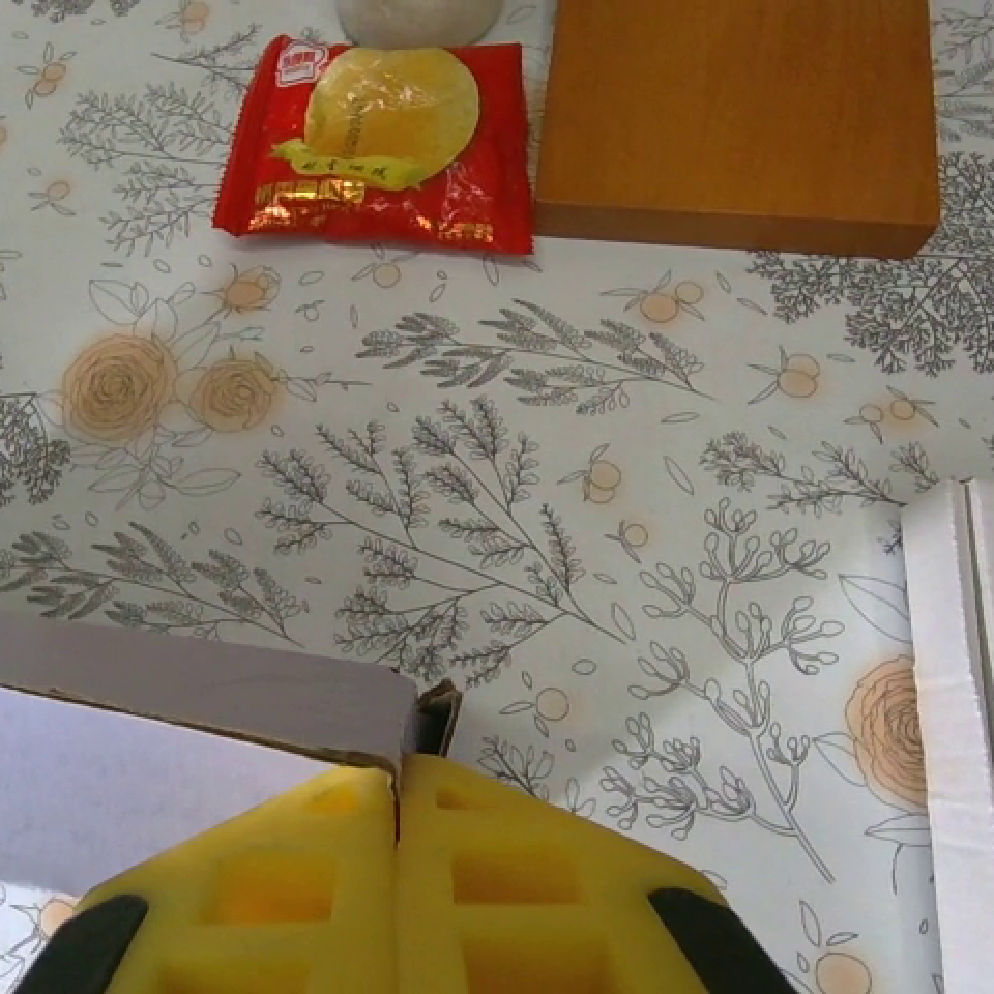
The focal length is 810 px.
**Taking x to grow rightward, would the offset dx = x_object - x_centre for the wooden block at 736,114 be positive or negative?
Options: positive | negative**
positive

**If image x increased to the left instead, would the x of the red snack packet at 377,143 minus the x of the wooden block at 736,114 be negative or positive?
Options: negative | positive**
positive

